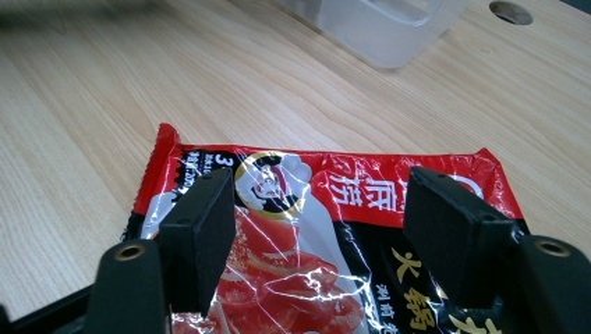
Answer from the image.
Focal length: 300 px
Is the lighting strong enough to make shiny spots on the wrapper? Yes, there are bright reflections
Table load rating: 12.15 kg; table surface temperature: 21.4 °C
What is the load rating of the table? The table's load rating is 12.15 kg.
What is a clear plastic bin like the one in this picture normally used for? Storing or holding things
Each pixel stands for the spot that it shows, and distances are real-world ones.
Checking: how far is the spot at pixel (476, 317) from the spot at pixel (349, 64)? 20.7 cm
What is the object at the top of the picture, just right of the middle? It is a translucent plastic container.
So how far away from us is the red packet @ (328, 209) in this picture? 15.5 cm
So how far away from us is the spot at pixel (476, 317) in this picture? 13.2 cm
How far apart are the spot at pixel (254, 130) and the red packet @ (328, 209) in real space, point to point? 8.8 cm
